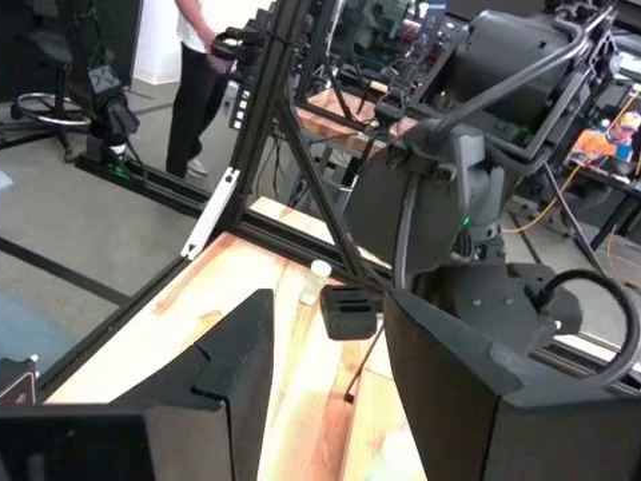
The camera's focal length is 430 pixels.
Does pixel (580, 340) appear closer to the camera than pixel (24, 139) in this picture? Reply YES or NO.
YES.
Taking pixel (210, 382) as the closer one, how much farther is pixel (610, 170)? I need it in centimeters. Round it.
381 cm.
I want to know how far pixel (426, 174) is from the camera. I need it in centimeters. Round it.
21 cm.
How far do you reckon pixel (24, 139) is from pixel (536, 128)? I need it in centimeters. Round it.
300 cm.
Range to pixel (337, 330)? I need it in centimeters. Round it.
29 cm.
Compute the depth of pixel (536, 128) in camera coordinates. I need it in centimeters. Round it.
24 cm.
